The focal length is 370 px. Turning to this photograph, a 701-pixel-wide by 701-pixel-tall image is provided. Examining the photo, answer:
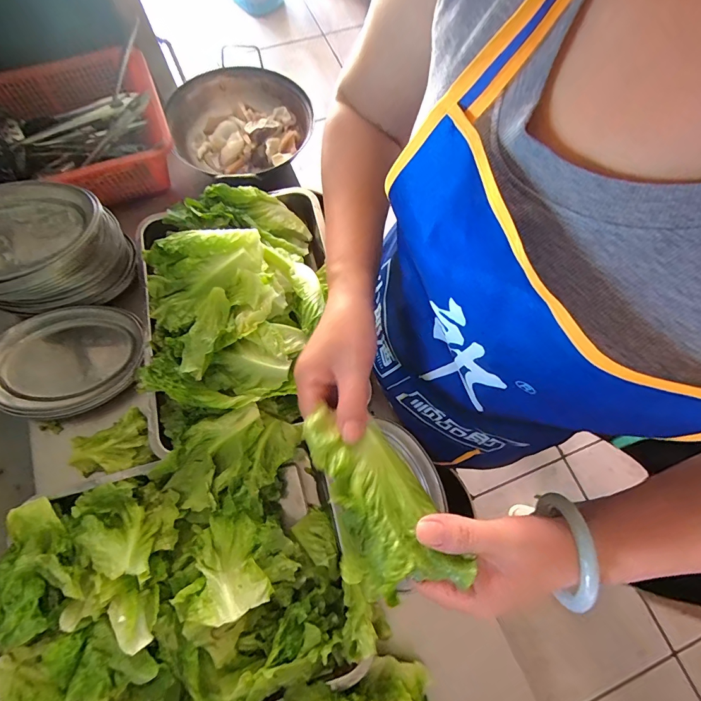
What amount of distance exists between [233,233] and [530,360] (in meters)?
0.40

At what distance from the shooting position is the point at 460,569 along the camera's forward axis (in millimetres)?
236

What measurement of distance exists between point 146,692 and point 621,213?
54.4 centimetres

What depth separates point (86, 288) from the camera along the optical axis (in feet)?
1.81

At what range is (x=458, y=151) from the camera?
0.664 feet

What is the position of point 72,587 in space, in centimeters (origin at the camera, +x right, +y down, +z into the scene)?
(-28.9, 24.5, 38.5)

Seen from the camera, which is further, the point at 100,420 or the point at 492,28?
the point at 100,420

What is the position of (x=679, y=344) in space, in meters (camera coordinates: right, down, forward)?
(0.149, -0.003, 0.167)

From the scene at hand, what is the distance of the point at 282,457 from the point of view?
47.2 centimetres

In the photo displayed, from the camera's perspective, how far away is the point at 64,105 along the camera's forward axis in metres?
0.66

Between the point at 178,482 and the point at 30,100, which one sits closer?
the point at 178,482

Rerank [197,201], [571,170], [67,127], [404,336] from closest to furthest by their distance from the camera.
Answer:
[571,170]
[404,336]
[197,201]
[67,127]

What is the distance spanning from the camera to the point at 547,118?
0.18 metres

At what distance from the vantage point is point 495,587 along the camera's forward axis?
0.792 ft

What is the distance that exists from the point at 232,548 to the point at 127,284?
0.43 meters

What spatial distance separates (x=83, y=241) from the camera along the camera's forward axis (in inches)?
18.89

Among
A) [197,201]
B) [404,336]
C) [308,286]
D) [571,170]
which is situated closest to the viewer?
[571,170]

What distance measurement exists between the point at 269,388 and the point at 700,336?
40.0 centimetres

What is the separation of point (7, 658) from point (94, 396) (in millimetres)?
286

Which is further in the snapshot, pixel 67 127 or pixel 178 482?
pixel 67 127

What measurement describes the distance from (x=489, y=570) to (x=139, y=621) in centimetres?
34.5

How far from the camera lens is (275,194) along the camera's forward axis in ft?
2.02

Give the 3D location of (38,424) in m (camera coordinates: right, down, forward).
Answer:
(-0.436, 0.104, 0.517)
